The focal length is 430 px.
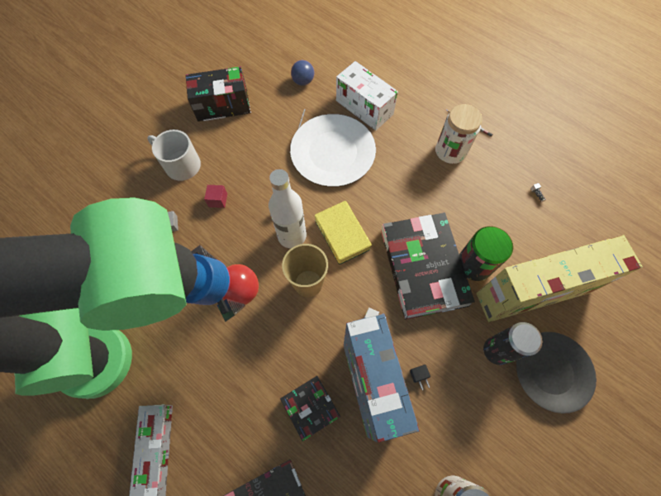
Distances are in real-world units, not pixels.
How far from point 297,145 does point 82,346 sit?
0.58 m

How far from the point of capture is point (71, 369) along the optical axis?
63.9 centimetres

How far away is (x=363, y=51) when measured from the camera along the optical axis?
1087mm

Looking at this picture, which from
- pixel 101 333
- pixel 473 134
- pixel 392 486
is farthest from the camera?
pixel 473 134

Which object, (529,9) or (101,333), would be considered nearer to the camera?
(101,333)

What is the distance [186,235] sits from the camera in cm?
90.0

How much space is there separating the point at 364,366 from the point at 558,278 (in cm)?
35.8

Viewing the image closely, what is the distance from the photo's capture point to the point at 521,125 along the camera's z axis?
100.0cm

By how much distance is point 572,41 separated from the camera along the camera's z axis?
43.14 inches

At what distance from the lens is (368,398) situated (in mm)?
587

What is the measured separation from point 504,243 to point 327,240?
33.6 centimetres

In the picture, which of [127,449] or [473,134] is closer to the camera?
[127,449]

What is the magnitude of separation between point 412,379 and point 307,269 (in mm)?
288

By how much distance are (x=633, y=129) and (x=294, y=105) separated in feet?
2.61

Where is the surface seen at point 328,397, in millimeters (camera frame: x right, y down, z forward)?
(-4, 263, 752)

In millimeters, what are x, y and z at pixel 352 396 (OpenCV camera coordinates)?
(40, 270, 778)

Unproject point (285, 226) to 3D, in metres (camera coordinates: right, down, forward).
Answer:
(-0.083, -0.039, 0.788)

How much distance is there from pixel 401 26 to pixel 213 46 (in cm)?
49.0

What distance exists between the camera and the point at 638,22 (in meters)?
1.12

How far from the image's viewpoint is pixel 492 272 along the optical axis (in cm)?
81.0

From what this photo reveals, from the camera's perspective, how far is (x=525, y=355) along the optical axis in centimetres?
68.0

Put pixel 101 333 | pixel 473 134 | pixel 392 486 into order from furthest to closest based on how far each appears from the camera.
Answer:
pixel 473 134 → pixel 101 333 → pixel 392 486
